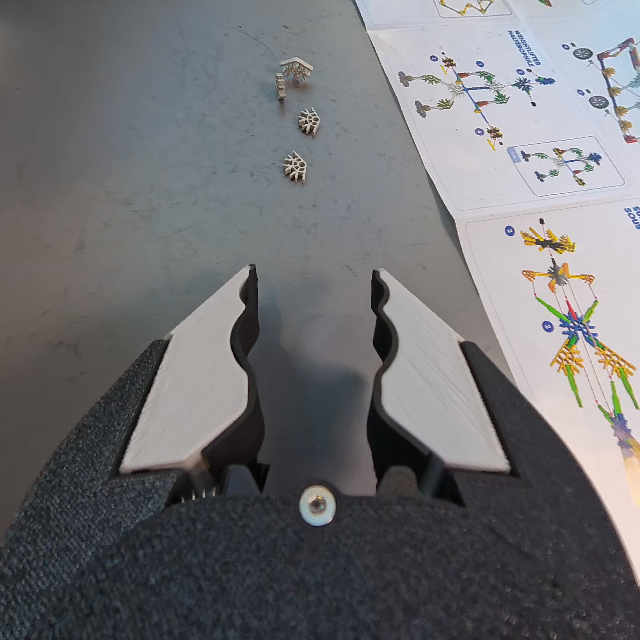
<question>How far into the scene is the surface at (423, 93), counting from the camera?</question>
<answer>~226 mm</answer>
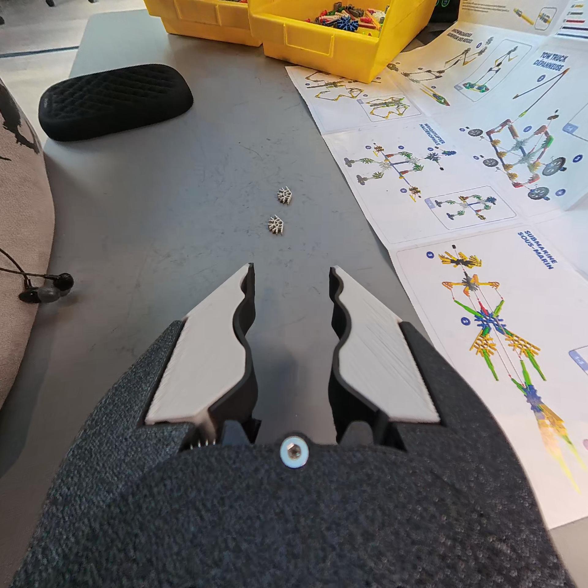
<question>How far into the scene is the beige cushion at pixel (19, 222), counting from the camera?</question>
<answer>~193 mm</answer>
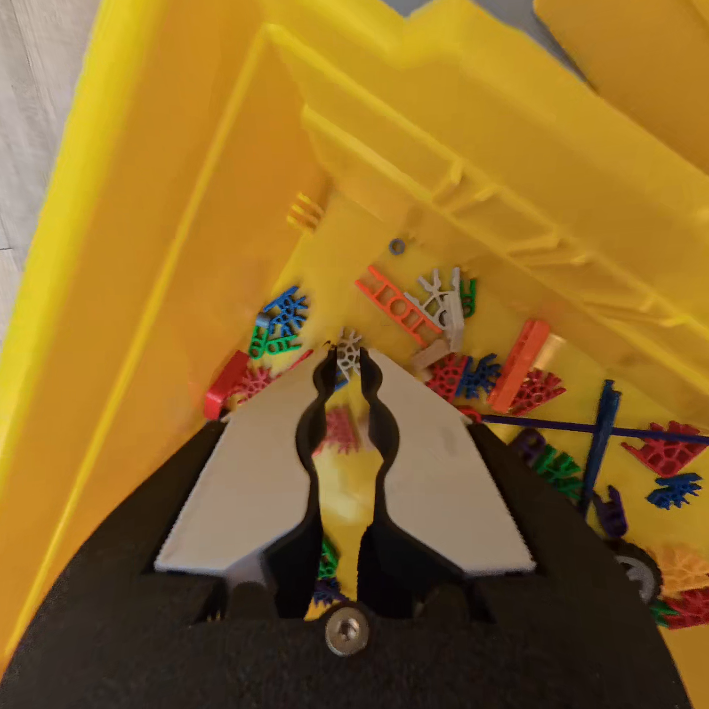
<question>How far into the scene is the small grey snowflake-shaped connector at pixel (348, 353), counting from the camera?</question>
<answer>~156 mm</answer>
